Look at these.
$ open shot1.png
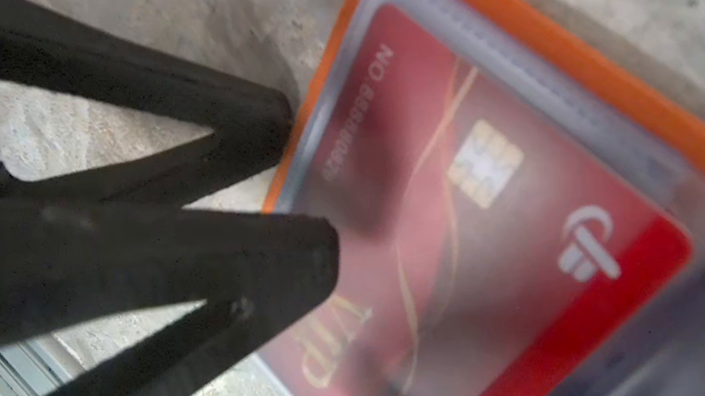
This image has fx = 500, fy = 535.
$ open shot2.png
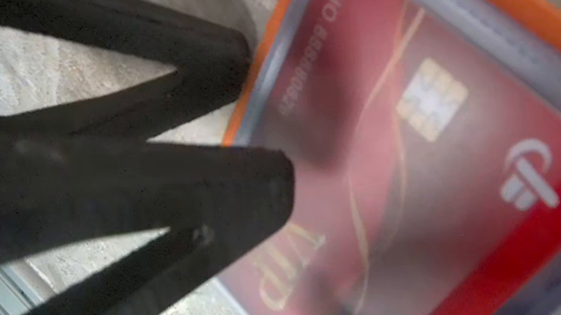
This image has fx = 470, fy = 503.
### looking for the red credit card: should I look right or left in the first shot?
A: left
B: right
B

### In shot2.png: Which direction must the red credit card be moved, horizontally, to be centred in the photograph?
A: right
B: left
B

